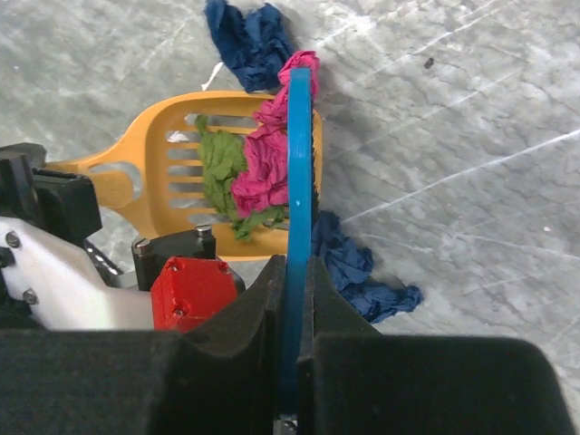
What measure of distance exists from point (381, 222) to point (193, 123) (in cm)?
13.3

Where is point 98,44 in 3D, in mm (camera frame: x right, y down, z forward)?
(-128, -115, 268)

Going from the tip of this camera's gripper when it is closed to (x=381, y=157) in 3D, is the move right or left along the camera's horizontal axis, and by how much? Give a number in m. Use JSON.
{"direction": "right", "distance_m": 0.052}

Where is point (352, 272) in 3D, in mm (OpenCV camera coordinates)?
(41, 36, 254)

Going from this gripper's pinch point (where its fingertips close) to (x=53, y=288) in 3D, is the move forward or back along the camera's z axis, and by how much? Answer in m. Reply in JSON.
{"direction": "back", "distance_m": 0.028}

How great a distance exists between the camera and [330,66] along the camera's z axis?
0.227 m

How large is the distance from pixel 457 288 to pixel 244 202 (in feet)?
0.483

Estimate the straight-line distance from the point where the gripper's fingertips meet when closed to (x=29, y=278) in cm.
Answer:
8.7

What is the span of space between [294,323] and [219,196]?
0.569 ft

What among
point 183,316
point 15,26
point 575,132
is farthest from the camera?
point 15,26

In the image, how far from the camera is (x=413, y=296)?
253mm

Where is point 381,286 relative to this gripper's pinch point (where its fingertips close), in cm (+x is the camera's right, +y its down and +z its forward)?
(5.8, 2.8, 11.0)

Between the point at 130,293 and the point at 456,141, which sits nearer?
the point at 130,293

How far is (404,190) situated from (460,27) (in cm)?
9.4

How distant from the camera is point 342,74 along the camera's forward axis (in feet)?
0.742

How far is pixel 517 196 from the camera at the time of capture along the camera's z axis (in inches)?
8.60

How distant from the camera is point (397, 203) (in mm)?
242

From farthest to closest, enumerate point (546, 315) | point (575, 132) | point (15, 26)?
point (15, 26), point (546, 315), point (575, 132)

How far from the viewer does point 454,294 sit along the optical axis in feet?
0.821

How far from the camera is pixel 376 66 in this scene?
21.9 cm

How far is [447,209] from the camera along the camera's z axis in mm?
233

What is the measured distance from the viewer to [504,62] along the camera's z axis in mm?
198

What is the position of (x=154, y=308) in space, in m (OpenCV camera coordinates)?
(-0.036, 0.024, 0.107)

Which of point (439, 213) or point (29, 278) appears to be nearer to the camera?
point (29, 278)

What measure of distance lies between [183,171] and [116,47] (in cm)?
9.7

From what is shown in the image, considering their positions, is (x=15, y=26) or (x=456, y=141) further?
(x=15, y=26)

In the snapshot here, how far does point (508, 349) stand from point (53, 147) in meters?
0.349
